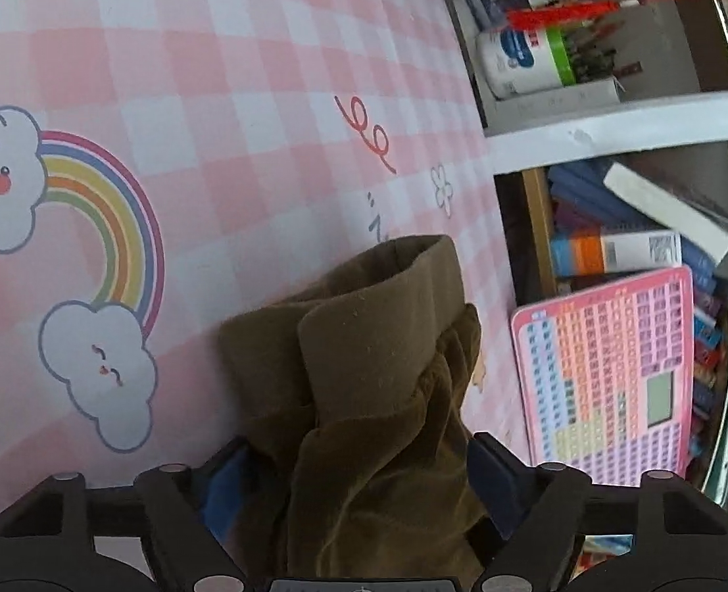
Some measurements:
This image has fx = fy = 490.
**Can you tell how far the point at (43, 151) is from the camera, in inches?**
4.1 in.

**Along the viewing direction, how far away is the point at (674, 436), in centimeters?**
49.8 cm.

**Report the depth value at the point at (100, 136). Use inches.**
4.8 in.

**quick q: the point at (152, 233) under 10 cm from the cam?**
No.

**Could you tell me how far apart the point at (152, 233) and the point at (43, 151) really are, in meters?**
0.043 m.

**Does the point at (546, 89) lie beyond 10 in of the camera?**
Yes.

